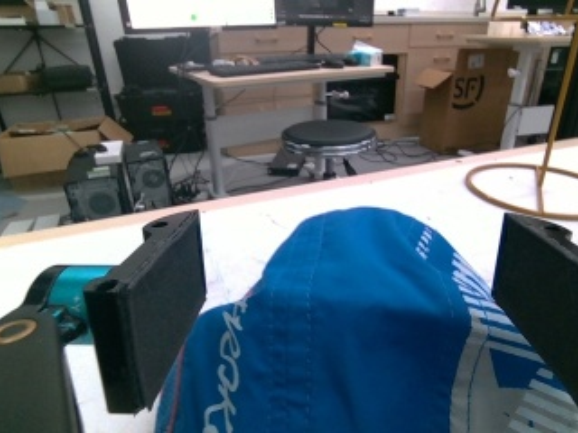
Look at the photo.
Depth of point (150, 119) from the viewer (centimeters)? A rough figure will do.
259 cm.

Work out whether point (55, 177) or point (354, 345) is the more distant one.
Point (55, 177).

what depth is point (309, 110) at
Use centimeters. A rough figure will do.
197 cm.

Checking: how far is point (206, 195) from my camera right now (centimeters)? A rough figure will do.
198 cm.

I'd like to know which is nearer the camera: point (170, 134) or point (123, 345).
Point (123, 345).

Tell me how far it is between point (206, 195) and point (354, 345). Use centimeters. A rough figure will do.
193 cm.

